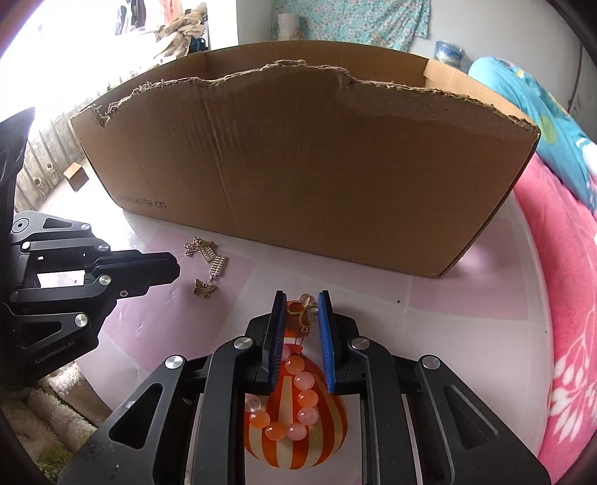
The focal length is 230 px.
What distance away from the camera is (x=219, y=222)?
0.144 metres

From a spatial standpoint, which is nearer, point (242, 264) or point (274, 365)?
point (274, 365)

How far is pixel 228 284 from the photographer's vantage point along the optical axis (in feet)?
0.437

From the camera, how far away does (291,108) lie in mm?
71

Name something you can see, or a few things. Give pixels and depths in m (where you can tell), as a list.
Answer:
- gold charm (304,317): 0.122 m
- pink quilted bed (560,261)
- pink-and-orange bead bracelet (294,399)

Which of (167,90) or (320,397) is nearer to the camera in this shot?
(167,90)

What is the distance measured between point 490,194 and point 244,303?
5.46 inches

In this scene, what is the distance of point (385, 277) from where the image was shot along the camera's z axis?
137mm

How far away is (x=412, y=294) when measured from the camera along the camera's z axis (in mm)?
129

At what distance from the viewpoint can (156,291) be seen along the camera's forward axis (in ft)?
0.416

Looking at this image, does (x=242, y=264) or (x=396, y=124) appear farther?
(x=242, y=264)

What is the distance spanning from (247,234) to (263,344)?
8.4 centimetres

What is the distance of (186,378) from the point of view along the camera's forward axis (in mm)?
61

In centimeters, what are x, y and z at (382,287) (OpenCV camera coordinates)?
(4.7, 2.6, 13.3)

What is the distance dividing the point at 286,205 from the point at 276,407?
0.103m

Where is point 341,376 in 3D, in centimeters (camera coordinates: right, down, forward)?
(1.2, 4.5, 6.7)

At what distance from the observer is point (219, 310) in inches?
4.84

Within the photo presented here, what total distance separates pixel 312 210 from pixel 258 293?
0.058 meters
